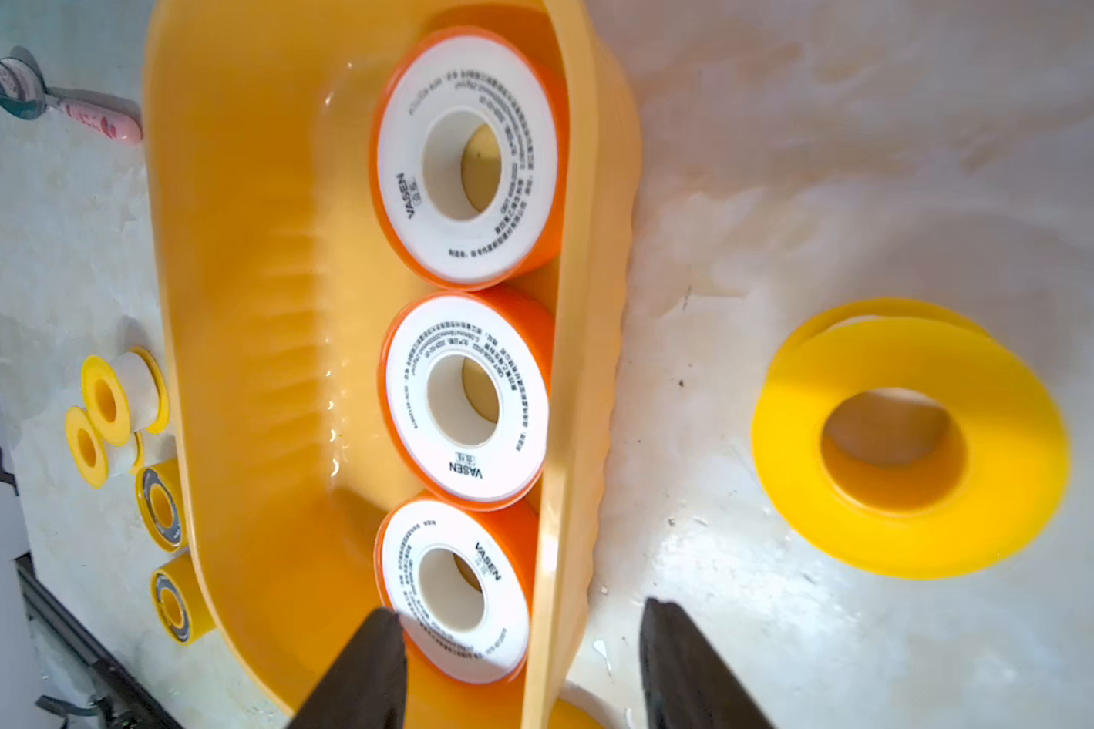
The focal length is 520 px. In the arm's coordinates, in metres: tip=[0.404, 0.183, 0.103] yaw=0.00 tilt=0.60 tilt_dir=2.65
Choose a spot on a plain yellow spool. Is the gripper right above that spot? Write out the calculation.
Plain yellow spool: at (934, 518)
Going straight down, the gripper lands at: (671, 462)
Gap right in the image ~ 0.065 m
Gap up in the image ~ 0.011 m (measured in the arm's xy plane; from this camera angle, the point appears below the landing spot)
Image right, in the arm's axes = (cos(yaw), sin(yaw)) = (cos(0.00), sin(0.00)) = (1.000, 0.000)
Image up, in the arm's axes = (-sin(yaw), cos(yaw)) = (0.000, 1.000)
Move = gap right * image right + gap up * image up = 0.065 * (1.000, 0.000) + 0.011 * (0.000, 1.000) = (0.065, 0.011) m
New position = tip + move = (0.404, 0.183) + (0.065, 0.011) = (0.469, 0.194) m
Length of the move = sqrt(0.065**2 + 0.011**2) = 0.066 m
Lined up (within 0.02 m)? 0.066 >= 0.02, so no
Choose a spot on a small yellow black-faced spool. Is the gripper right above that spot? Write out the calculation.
Small yellow black-faced spool: at (177, 598)
Going straight down, the gripper lands at: (671, 462)
Gap right in the image ~ -0.321 m
Gap up in the image ~ -0.161 m
Image right, in the arm's axes = (cos(yaw), sin(yaw)) = (cos(0.00), sin(0.00)) = (1.000, 0.000)
Image up, in the arm's axes = (-sin(yaw), cos(yaw)) = (0.000, 1.000)
Move = gap right * image right + gap up * image up = -0.321 * (1.000, 0.000) + (-0.161) * (0.000, 1.000) = (-0.321, -0.161) m
New position = tip + move = (0.404, 0.183) + (-0.321, -0.161) = (0.083, 0.022) m
Length of the move = sqrt((-0.321)**2 + (-0.161)**2) = 0.359 m
Lined up (within 0.02 m)? 0.359 >= 0.02, so no
